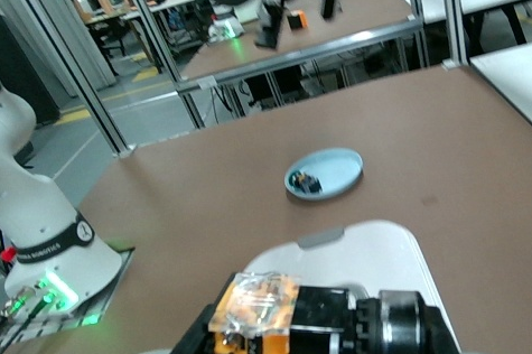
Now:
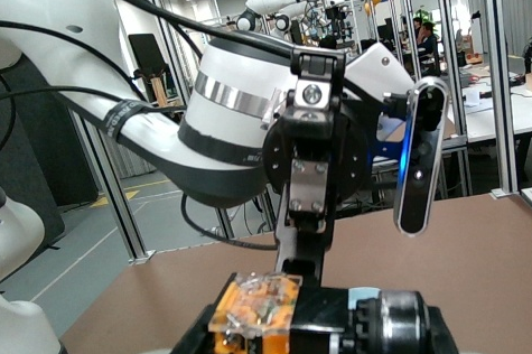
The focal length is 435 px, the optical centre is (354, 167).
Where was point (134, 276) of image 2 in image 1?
[121, 167]
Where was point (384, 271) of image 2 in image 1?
[347, 137]
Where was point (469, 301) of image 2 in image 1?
[420, 150]
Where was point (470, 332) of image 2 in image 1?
[420, 171]
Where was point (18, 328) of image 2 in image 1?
[40, 194]
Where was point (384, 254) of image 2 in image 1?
[347, 124]
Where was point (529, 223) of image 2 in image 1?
[473, 86]
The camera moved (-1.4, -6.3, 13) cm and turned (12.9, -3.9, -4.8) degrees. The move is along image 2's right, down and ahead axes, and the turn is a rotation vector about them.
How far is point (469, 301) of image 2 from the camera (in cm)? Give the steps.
Same point in image 1: (420, 150)
Lens distortion: small
Without the rotation = (420, 150) rotated by (-12.9, 3.9, 4.8) degrees = (449, 256)
Disparity in y = 256 - 301 = -45 px
Pixels from centre = 256 - 167 = 89 px
Depth = (focal length × move down - pixels from centre × move ahead) / disparity = (435 × (-6.3) - 89 × 13) / (-45) = (-2740.5 - 1157) / (-45) = -3897.5 / (-45) = 86.6 cm
